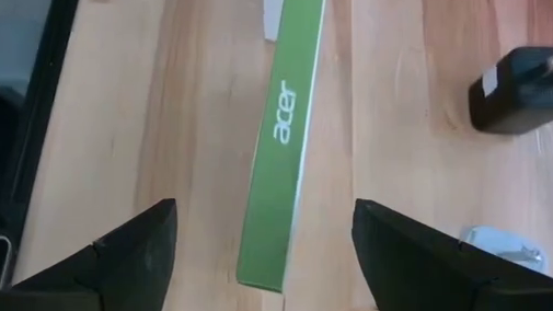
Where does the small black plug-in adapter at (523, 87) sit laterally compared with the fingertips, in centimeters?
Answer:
right by 12.4cm
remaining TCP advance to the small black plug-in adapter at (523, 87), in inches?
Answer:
about 2.8in
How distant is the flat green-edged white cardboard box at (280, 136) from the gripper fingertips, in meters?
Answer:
about 0.028m
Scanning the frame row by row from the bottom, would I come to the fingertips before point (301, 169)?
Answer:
yes
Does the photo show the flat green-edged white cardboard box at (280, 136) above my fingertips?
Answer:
yes
